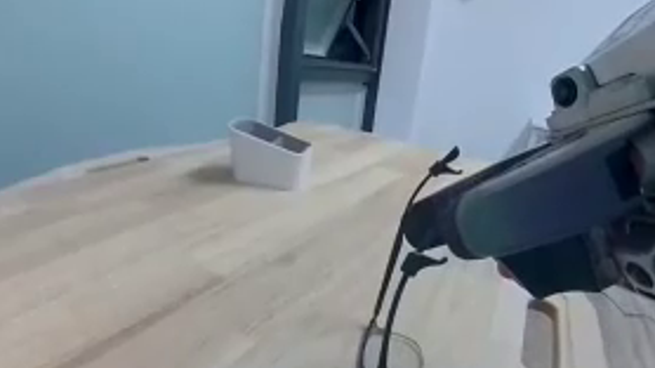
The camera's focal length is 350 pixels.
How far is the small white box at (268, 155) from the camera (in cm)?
56.9
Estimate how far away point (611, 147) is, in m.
0.12
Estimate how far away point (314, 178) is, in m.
0.64
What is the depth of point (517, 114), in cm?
305.0
